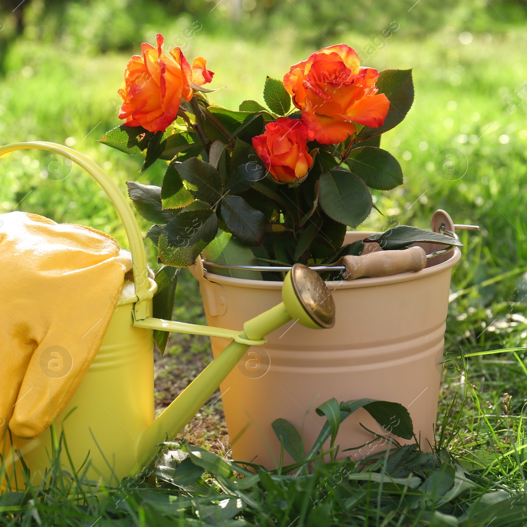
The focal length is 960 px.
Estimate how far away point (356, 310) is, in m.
0.705
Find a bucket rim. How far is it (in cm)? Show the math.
Location: (344, 284)
Edges: (206, 279), (451, 269)
Size in pixels = √((451 - 206)² + (279 - 269)²) = 245 px
Real size ≈ 18.1 cm
Distance from the camera = focal length × real size / size in pixels = 960 × 18.1 / 245 = 70.9 cm
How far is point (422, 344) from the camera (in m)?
0.736
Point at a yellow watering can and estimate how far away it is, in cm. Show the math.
Location: (127, 359)
Edges: (19, 489), (297, 264)
Size in pixels = √((297 - 19)² + (489 - 264)²) = 358 px
Real size ≈ 27.4 cm
Distance from the camera = focal length × real size / size in pixels = 960 × 27.4 / 358 = 73.5 cm
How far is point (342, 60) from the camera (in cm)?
69.6
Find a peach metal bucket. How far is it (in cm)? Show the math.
Location: (335, 355)
Edges: (222, 388), (444, 325)
Size in pixels = √((444 - 222)² + (388 - 325)²) = 231 px
Real size ≈ 17.6 cm
Distance from the camera = focal length × real size / size in pixels = 960 × 17.6 / 231 = 73.1 cm
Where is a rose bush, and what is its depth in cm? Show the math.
Location: (257, 162)
Edges: (129, 185), (402, 119)
Size in pixels = √((402 - 129)² + (185 - 119)²) = 281 px
Real size ≈ 21.2 cm
Distance from the camera = focal length × real size / size in pixels = 960 × 21.2 / 281 = 72.4 cm
